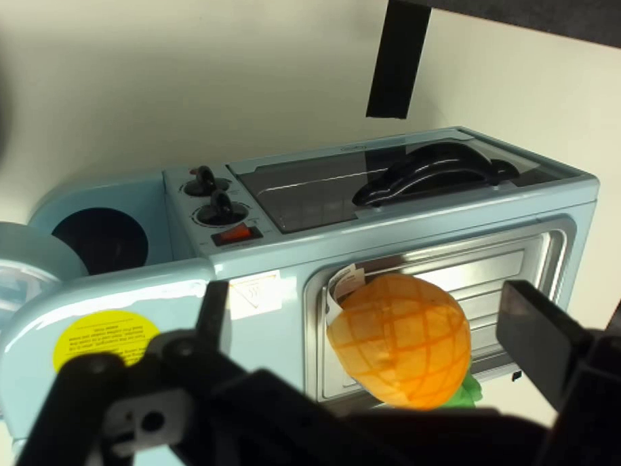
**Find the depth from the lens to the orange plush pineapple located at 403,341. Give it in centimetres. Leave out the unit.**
30.9

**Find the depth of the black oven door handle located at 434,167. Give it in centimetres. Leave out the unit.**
37.7

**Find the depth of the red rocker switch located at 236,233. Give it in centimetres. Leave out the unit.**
32.6

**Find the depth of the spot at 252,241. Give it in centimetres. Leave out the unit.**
31.7

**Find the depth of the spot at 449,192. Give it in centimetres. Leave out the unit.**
37.0

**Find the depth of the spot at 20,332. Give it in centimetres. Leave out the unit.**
27.0

